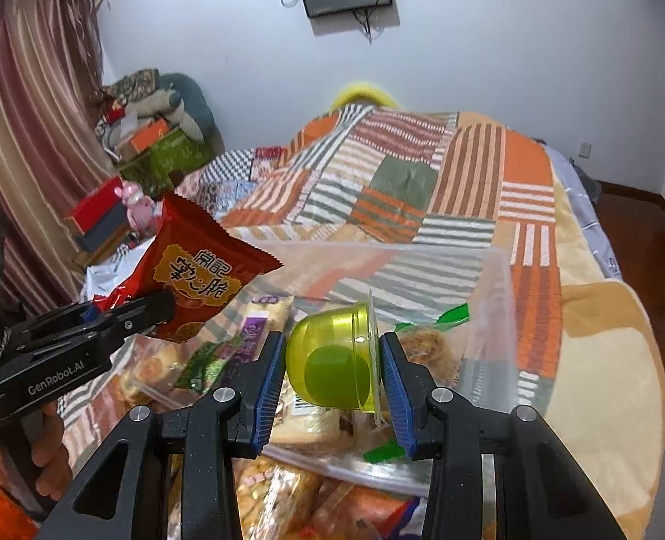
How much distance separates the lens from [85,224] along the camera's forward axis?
76.9 centimetres

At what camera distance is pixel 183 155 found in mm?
1365

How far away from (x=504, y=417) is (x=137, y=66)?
2.261 metres

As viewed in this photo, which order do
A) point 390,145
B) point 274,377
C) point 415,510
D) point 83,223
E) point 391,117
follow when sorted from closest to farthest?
point 274,377 < point 415,510 < point 390,145 < point 391,117 < point 83,223

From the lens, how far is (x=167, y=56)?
3.851 ft

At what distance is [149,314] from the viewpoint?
141 millimetres

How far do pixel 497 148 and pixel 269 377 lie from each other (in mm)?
577

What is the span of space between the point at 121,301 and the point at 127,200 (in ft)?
3.168

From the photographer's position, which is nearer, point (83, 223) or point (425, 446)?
point (425, 446)

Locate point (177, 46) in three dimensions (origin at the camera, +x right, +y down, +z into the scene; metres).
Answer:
(-0.910, -1.323, 1.124)

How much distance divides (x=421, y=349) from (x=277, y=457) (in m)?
0.107

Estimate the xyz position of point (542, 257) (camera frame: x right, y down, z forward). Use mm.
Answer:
(269, -16, 298)

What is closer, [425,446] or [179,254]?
[425,446]

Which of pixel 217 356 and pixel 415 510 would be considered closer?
pixel 415 510

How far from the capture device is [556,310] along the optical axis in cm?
20.6

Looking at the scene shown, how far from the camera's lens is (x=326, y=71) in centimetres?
117.5

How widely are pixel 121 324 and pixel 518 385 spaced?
256 millimetres

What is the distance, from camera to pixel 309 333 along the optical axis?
0.109 meters

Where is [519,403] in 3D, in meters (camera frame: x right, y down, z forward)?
(0.133, 0.094, 0.156)

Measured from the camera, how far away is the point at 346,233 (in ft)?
1.385

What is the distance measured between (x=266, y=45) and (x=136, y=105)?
852 mm

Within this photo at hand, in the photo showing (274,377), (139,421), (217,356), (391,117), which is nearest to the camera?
(139,421)

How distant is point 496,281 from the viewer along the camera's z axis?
171mm
